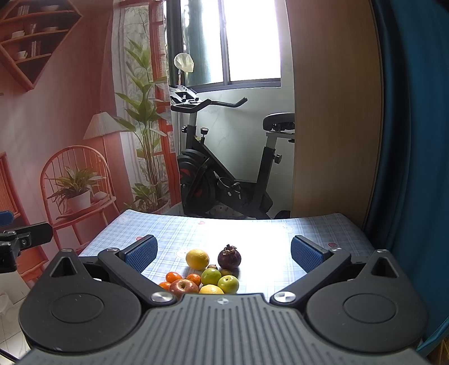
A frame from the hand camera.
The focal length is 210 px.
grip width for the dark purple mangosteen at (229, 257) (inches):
2.2
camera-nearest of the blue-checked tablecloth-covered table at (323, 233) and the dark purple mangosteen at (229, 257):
dark purple mangosteen
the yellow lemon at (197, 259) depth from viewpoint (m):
0.490
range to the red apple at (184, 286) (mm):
403
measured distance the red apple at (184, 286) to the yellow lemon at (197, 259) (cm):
9.5
